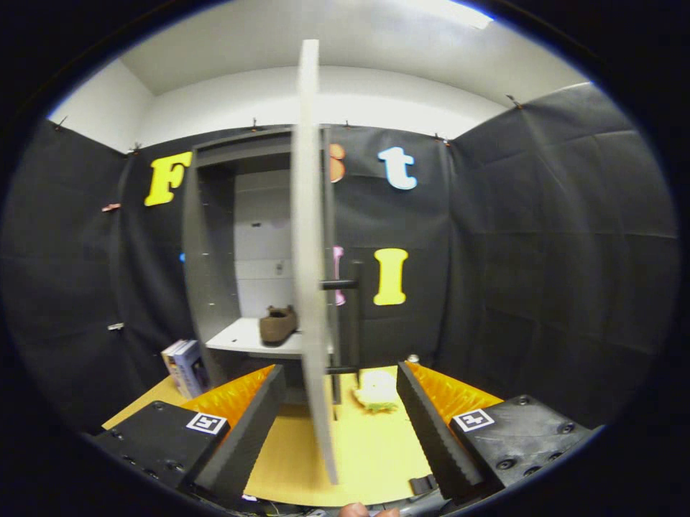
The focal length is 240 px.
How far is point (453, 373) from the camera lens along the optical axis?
1.10 meters

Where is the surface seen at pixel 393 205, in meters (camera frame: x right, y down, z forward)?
(0.239, -0.300, 1.121)

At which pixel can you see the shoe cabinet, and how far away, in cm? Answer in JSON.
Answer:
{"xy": [215, 244], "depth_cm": 64.2}

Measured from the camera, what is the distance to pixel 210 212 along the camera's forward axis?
2.021 ft

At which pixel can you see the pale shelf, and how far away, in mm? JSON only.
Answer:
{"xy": [250, 339], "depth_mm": 577}

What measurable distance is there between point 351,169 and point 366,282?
641 mm

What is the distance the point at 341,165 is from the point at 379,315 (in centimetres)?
87.7

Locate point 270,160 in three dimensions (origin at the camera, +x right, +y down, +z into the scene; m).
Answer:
(-0.213, -0.327, 0.603)

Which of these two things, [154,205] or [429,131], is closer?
[154,205]

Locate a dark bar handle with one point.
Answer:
(354, 316)

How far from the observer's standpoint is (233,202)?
779 millimetres

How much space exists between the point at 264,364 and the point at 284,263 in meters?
0.43

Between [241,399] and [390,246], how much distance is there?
3.565 feet

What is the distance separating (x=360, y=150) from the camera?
108.3cm

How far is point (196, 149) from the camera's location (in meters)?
0.50

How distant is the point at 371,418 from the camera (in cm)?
56.0

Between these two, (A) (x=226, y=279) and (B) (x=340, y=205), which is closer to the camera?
(A) (x=226, y=279)

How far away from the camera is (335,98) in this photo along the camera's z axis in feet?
3.48

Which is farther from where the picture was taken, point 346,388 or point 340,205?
point 340,205

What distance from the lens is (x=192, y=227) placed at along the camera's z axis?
51.6 cm
